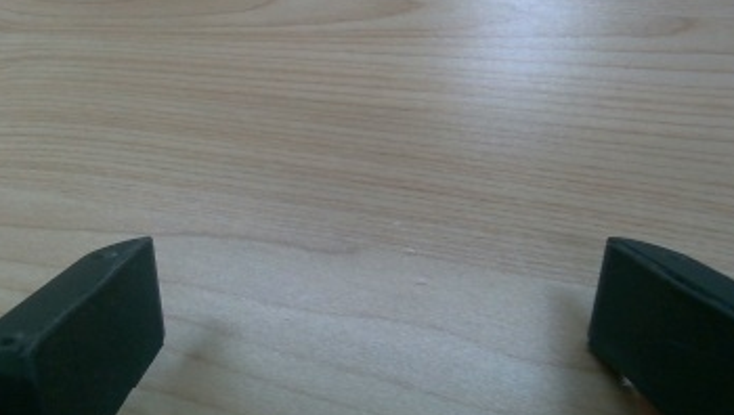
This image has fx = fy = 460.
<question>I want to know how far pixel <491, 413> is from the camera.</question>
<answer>About 9.1 cm.</answer>
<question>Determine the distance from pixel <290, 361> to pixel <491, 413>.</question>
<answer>About 4.3 cm.</answer>
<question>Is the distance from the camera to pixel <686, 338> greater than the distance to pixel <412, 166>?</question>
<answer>Nope.</answer>
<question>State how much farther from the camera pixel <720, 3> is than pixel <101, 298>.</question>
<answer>About 8.6 cm.</answer>
